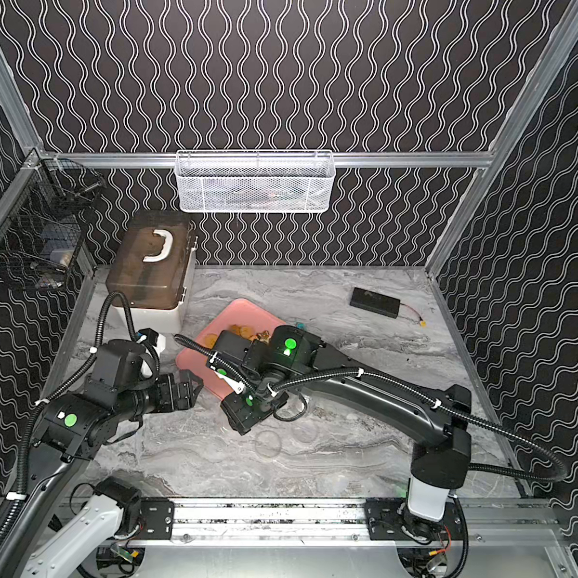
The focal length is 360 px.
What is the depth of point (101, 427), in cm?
46.9
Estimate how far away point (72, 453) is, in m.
0.44
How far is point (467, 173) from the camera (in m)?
0.99
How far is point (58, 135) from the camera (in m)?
0.91
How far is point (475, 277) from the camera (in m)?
1.03
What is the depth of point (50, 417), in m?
0.46
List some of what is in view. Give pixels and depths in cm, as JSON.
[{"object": "black battery pack", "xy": [365, 299], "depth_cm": 112.0}, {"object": "black wire basket", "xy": [35, 233], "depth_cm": 95.6}, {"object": "white wire basket", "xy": [237, 177], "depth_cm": 60.8}, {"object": "brown lid storage box", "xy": [153, 261], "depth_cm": 96.3}]
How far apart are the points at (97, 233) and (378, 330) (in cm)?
92.8
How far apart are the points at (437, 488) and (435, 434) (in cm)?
13.2
